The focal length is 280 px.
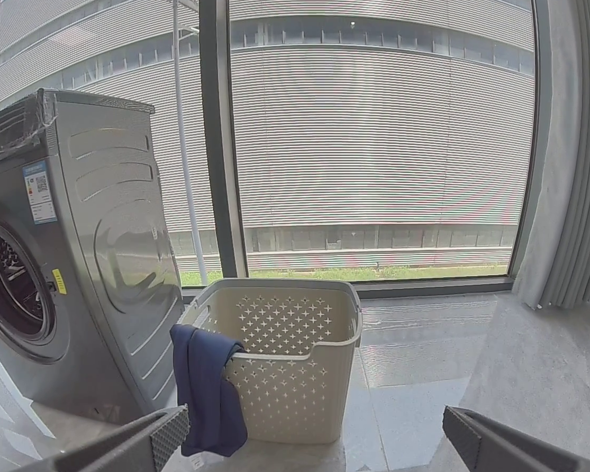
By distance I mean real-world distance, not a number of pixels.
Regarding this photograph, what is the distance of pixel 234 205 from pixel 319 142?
434mm

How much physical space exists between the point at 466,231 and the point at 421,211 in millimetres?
284

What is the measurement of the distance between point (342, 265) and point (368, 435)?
80.2 centimetres

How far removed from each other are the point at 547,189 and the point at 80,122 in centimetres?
154.0

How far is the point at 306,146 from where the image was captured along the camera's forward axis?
1122 millimetres

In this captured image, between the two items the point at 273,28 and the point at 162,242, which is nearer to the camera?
the point at 162,242

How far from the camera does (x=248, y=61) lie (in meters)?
1.017

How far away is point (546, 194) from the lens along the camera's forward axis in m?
0.902

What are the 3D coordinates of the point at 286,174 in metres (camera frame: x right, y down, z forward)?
(-0.036, -0.259, 1.158)

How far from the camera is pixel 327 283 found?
2.219 ft

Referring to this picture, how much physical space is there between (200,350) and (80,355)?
0.344 m

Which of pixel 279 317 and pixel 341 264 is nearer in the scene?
pixel 279 317

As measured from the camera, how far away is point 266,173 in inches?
45.49

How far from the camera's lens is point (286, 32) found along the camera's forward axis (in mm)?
979

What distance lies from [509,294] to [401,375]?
90.1 centimetres

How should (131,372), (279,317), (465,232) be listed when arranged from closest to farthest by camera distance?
(131,372) < (279,317) < (465,232)

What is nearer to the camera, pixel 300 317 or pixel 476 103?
pixel 300 317

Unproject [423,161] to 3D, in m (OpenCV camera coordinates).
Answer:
(0.554, -0.339, 1.127)

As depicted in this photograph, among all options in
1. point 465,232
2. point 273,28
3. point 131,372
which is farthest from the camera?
point 465,232

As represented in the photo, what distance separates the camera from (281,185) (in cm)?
116.9

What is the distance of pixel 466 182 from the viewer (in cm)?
114.8

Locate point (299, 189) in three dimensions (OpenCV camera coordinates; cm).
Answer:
(2.0, -20.1, 117.5)

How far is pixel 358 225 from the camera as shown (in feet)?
4.011
